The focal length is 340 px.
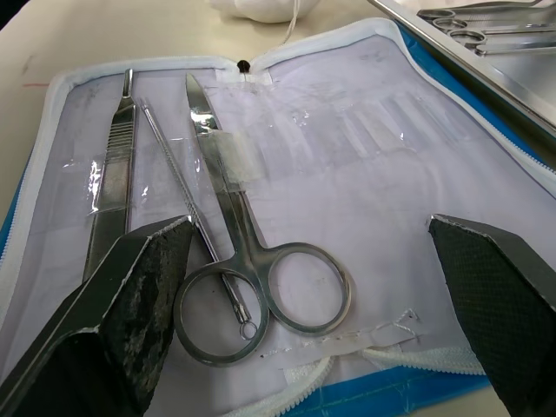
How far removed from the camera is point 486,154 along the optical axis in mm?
116

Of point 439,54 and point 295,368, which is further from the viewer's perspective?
point 439,54

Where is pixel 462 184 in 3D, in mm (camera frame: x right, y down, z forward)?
(60, -7, 110)

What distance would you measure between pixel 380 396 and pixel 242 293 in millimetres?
42

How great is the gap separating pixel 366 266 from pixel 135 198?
7.5 cm

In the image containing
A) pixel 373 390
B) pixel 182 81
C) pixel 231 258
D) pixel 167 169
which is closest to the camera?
pixel 373 390

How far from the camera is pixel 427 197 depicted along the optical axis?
0.359 ft

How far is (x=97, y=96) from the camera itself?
14.7cm

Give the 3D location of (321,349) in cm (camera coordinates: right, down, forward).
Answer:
(1.1, 3.6, 8.4)

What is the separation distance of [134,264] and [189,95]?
98 mm

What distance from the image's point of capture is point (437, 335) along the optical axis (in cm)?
8.5

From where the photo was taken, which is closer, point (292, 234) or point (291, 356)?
point (291, 356)

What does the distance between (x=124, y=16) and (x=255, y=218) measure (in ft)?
0.679

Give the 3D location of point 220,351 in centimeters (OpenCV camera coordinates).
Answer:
(-1.4, 3.6, 8.4)

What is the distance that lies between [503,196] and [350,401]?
7.8 centimetres

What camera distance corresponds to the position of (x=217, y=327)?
88mm

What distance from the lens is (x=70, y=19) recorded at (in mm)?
230

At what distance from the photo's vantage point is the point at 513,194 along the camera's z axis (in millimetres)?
106

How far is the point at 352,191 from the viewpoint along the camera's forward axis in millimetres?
112

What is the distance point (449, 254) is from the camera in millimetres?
87

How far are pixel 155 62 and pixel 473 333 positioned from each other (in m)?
0.165

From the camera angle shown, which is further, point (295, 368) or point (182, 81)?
point (182, 81)

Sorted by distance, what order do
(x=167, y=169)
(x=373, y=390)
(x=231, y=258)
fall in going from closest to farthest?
(x=373, y=390)
(x=231, y=258)
(x=167, y=169)
